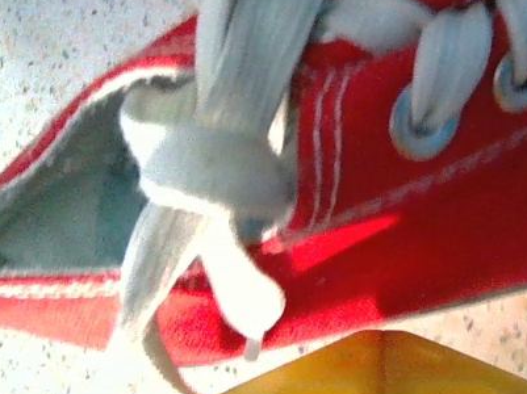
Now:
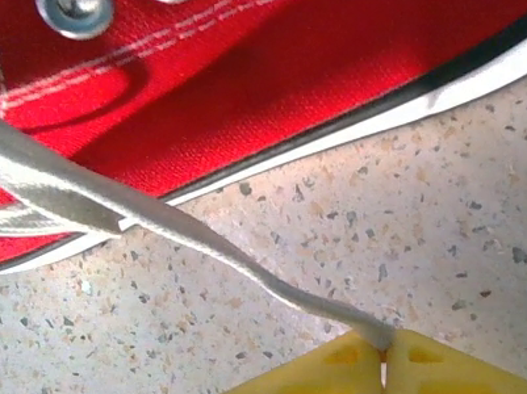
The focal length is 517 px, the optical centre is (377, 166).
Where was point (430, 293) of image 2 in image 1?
out of view
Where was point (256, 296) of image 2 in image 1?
hidden
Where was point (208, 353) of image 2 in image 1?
out of view
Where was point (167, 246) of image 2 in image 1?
hidden
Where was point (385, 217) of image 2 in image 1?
out of view
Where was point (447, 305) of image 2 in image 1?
out of view
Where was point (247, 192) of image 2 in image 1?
hidden
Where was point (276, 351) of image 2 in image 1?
out of view
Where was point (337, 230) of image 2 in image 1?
out of view
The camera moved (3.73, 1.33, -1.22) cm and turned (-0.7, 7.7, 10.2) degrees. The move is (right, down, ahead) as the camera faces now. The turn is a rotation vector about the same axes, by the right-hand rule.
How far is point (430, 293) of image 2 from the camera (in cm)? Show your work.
Same point in image 1: out of view, so can't triangulate
Estimated depth ≈ 12.2 cm
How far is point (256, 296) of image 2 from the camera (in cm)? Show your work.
Same point in image 1: hidden, so can't triangulate
Estimated depth ≈ 13.5 cm
